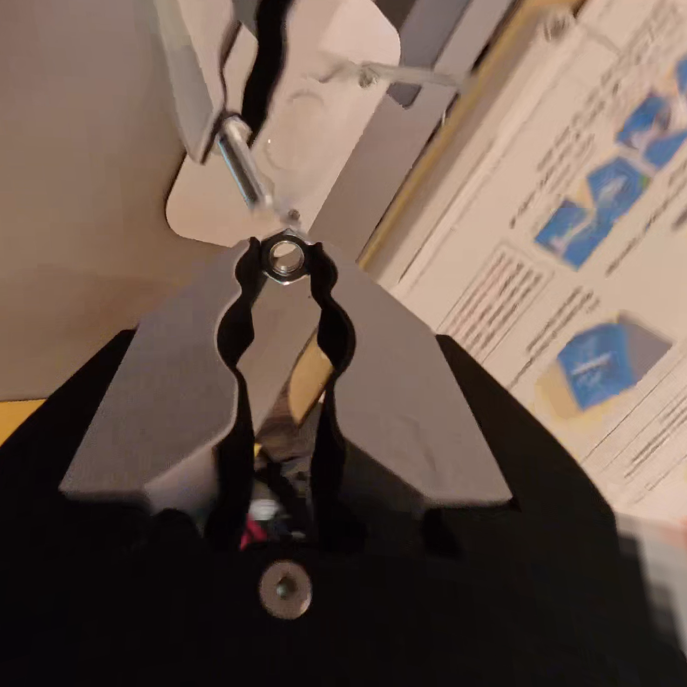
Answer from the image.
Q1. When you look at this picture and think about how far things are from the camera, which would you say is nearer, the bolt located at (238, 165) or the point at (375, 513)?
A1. point at (375, 513)

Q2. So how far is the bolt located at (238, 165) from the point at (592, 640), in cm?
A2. 13.9

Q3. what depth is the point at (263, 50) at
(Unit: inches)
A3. 5.3

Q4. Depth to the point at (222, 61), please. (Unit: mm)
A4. 117

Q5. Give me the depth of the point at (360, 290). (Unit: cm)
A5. 11.0

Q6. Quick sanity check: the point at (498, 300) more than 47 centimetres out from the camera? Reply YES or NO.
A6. NO

